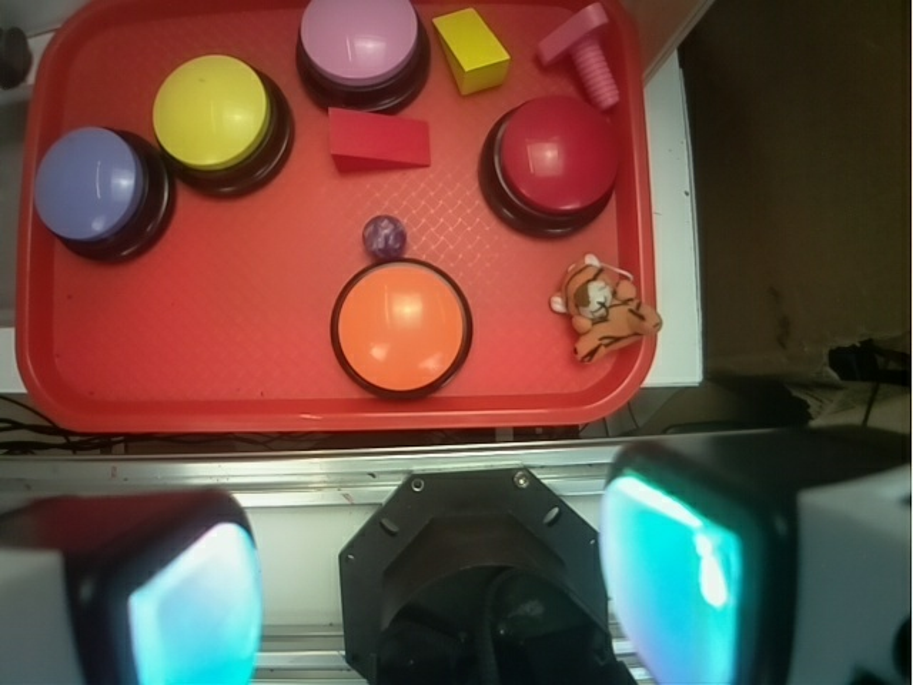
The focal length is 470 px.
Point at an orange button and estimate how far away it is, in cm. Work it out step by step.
Position in the image: (401, 326)
Endpoints: (331, 328), (471, 328)
Span in the image = 471 - 331 = 140 px
Physical span ≈ 8.0 cm
Depth = focal length × physical span / span in the image = 470 × 8.0 / 140 = 26.9 cm
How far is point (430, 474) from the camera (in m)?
0.27
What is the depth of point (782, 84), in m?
0.27
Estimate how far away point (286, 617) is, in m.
0.28
